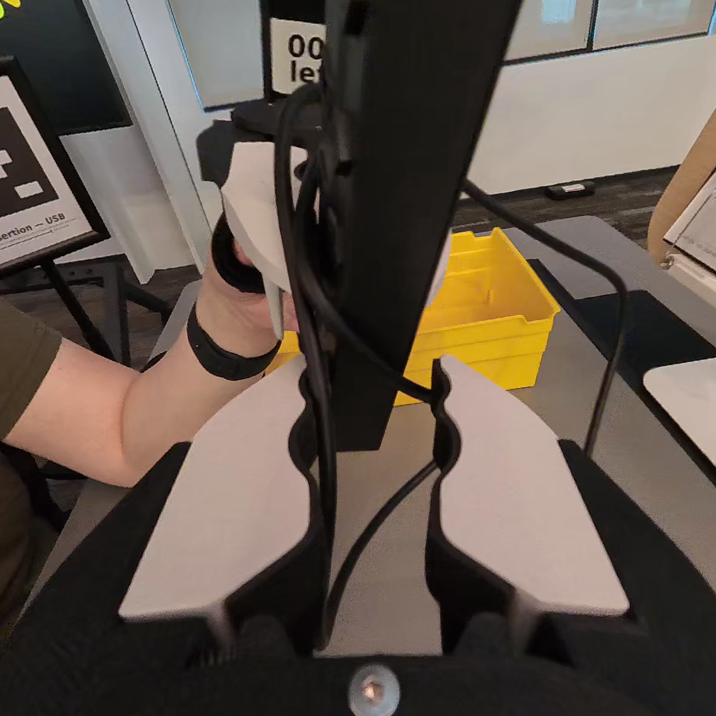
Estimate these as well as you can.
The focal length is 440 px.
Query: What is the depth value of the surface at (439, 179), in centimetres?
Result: ~8.0 cm
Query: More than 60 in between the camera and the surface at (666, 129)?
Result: Yes
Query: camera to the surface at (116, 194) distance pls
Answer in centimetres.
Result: ~257.6 cm
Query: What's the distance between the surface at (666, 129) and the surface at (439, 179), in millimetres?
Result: ~3671 mm
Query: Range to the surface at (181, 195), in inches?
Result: ~102.1 in
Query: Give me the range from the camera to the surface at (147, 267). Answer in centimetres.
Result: ~278.0 cm
